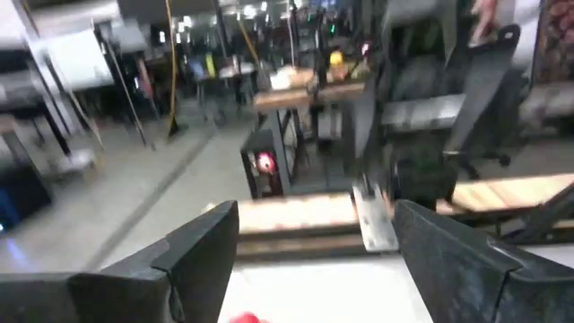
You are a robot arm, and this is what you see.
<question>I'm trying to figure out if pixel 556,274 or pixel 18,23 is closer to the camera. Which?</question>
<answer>pixel 556,274</answer>
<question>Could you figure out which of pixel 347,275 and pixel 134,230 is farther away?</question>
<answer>pixel 134,230</answer>
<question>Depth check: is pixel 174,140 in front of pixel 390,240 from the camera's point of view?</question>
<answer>no</answer>
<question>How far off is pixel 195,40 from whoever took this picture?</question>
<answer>approx. 3.4 metres</answer>
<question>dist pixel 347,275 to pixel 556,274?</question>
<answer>approx. 0.4 metres</answer>
